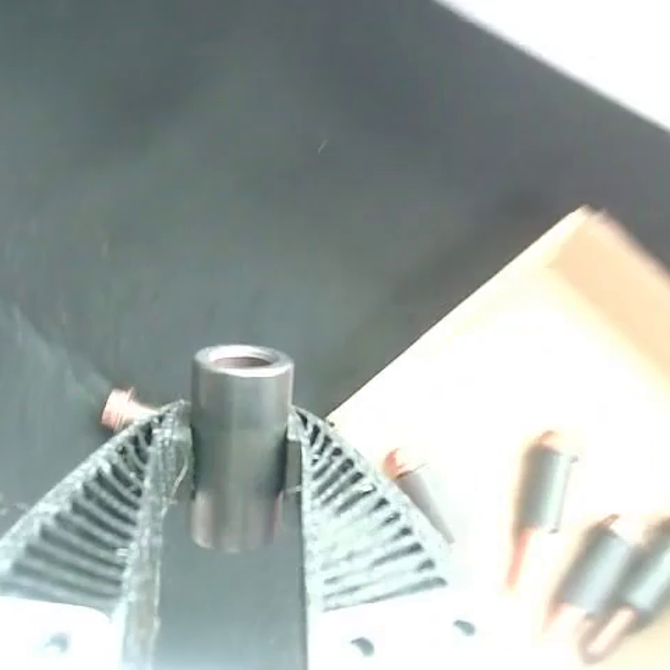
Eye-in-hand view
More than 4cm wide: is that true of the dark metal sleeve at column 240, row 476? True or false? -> False
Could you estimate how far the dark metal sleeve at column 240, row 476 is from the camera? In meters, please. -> The camera is 0.122m from the dark metal sleeve at column 240, row 476.
